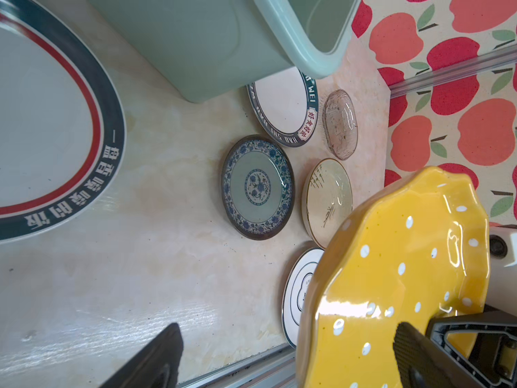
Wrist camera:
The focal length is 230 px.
Operator: Against the yellow scalloped plate near 403,268, is the mint-green plastic bin near 215,45 positioned right or left in this shot?
Robot: left
Operator: Is the yellow scalloped plate near 403,268 down or up from the mint-green plastic bin near 215,45, going by the image?
Robot: down
